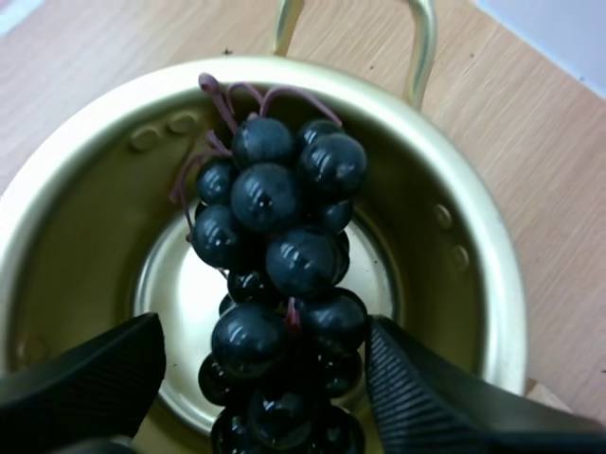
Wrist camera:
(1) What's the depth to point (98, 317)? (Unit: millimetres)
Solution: 149 millimetres
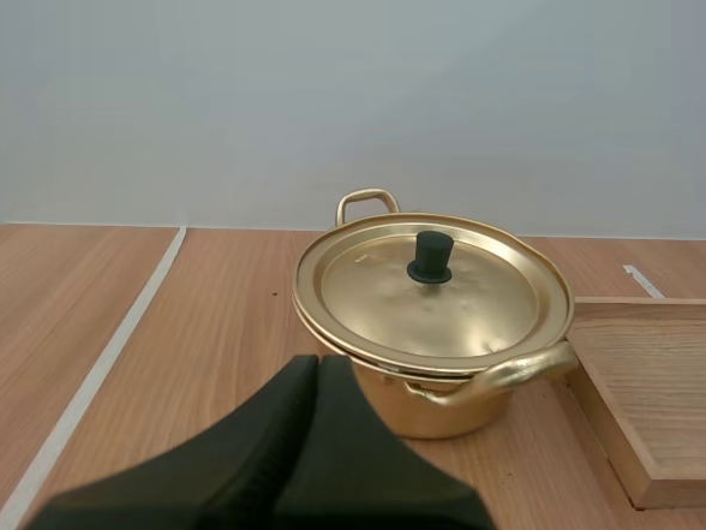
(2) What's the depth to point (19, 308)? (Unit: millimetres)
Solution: 368 millimetres
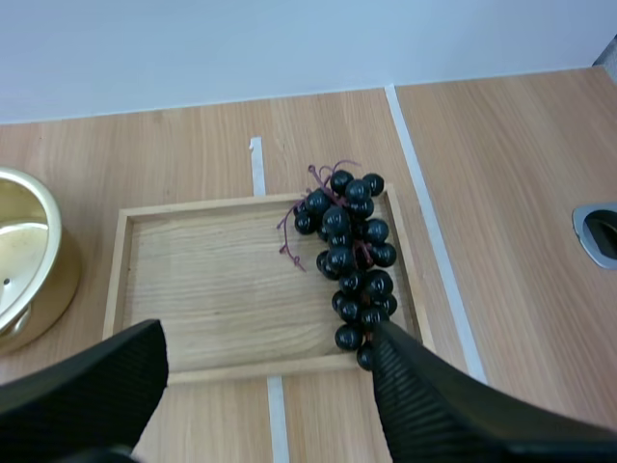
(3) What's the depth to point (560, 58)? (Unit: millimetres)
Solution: 442 millimetres
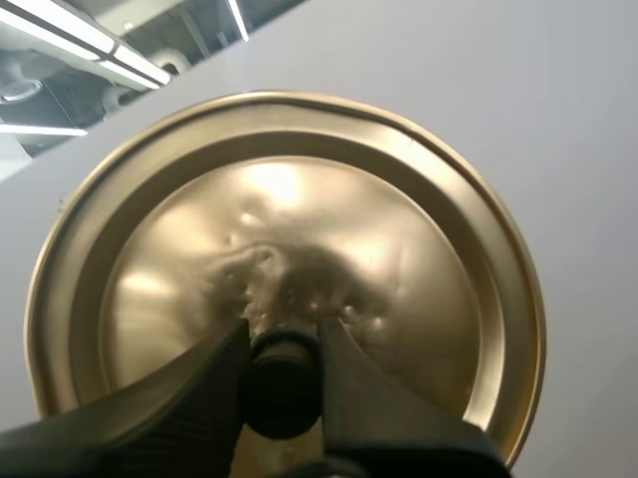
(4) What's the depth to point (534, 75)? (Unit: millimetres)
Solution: 355 millimetres
